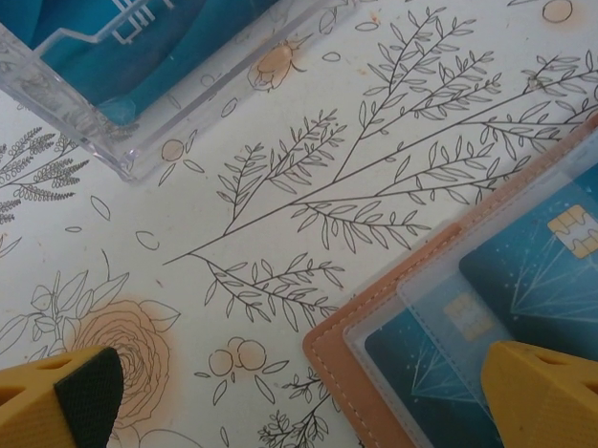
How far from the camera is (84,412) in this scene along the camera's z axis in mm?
80

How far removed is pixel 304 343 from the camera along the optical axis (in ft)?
0.374

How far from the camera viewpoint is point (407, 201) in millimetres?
115

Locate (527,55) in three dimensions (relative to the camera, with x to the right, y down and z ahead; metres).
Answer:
(0.070, -0.051, 0.115)

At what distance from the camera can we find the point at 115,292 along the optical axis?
13.2 cm

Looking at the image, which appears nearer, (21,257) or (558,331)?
(558,331)

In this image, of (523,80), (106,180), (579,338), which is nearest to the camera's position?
(579,338)

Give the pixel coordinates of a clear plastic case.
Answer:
(117, 137)

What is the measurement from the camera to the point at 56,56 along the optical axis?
4.39 inches

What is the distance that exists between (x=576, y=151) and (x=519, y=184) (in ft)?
0.055

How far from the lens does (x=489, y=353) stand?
0.092 meters

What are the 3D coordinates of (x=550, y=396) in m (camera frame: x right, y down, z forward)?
(0.047, 0.032, 0.070)

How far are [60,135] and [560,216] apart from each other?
0.176 m

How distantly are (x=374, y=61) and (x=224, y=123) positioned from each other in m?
0.056

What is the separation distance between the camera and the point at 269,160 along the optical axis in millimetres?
128

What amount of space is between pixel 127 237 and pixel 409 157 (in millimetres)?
101

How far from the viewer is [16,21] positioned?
10.5cm

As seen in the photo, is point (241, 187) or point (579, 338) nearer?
point (579, 338)
